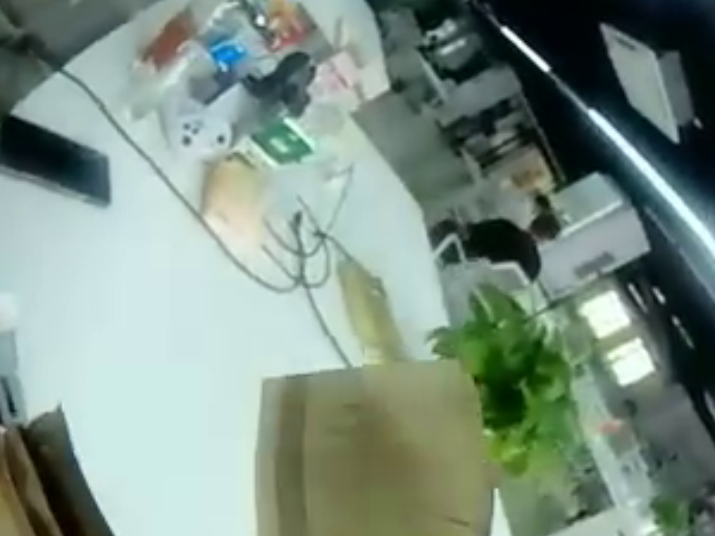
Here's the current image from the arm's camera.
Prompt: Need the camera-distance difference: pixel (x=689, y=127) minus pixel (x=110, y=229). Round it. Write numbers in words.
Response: two hundred seventy-four centimetres

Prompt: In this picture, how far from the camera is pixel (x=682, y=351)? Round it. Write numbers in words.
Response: five hundred twenty-one centimetres

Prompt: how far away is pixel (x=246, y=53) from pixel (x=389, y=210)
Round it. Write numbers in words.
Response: eighty centimetres

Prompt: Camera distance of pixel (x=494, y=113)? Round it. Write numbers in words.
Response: six hundred twenty-two centimetres

